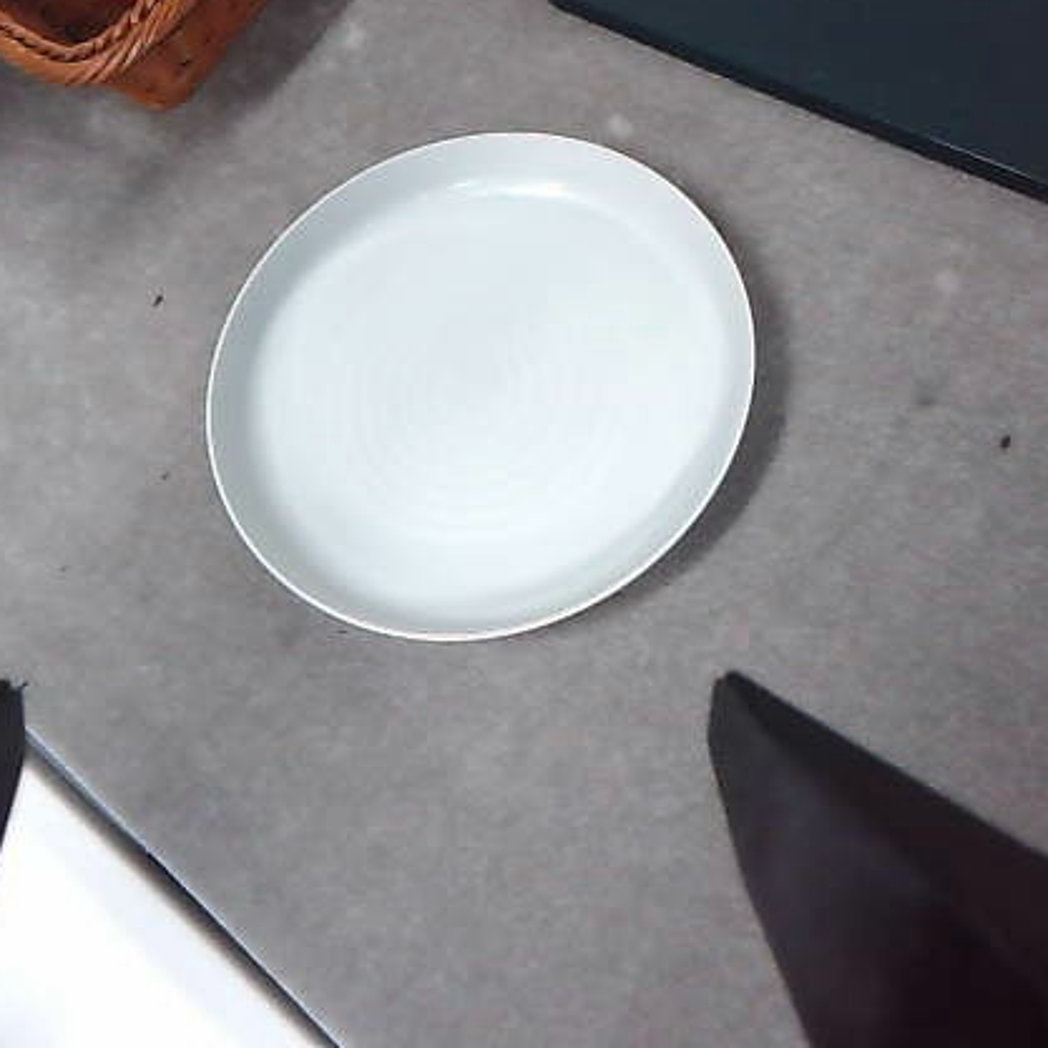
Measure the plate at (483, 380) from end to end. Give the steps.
Physical size ≈ 18.5 cm
Opposite edges: (209, 387), (752, 387)
Size in the image = 752 - 209 = 543 px
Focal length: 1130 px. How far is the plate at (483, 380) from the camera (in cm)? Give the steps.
Distance from the camera = focal length × physical size / size in the image = 1130 × 18.5 / 543 = 38.5 cm
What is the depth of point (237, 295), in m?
0.44
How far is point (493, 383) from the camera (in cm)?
38.7
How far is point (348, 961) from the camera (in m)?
0.34
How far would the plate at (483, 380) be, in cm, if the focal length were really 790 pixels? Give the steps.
Distance from the camera = focal length × physical size / size in the image = 790 × 18.5 / 543 = 26.9 cm
